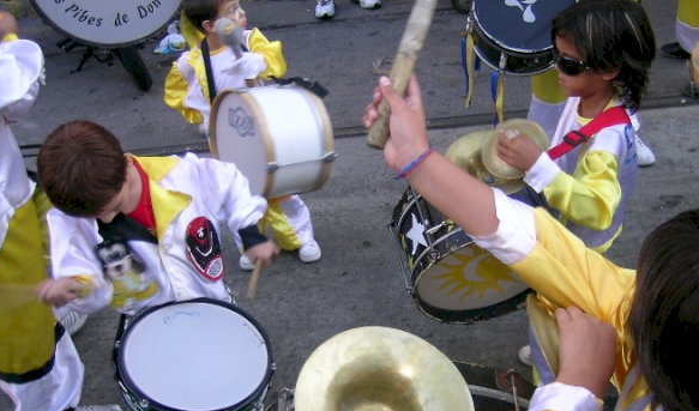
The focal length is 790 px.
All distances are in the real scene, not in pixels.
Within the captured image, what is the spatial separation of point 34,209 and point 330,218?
1925mm

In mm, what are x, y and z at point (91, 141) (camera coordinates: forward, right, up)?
(2243, -719, 178)

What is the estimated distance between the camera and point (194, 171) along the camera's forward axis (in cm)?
255

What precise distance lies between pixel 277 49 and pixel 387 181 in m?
1.03

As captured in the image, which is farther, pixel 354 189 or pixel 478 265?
pixel 354 189

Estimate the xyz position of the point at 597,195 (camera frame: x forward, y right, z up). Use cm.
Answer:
(222, 71, 3)

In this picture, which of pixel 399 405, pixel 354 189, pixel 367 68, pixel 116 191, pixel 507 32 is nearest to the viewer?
pixel 399 405

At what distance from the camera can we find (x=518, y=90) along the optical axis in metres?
5.28

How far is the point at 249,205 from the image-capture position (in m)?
2.57

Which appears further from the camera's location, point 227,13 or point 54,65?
point 54,65

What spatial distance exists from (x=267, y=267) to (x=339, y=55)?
2.71 m

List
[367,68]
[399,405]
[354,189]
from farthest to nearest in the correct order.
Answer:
[367,68], [354,189], [399,405]

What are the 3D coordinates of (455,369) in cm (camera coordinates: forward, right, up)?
(173, 23, -36)

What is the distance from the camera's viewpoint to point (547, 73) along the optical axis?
3.54 metres

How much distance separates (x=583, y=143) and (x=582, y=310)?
1085 millimetres

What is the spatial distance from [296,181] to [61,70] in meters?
4.15

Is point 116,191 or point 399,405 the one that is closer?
point 399,405

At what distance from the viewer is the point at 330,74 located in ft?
19.4

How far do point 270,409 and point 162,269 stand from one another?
2.07 feet

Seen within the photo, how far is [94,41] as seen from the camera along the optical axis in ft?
17.6

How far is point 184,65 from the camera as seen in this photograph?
394 cm

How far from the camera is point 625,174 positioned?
2.49 m

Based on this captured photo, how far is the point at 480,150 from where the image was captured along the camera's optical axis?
8.42ft
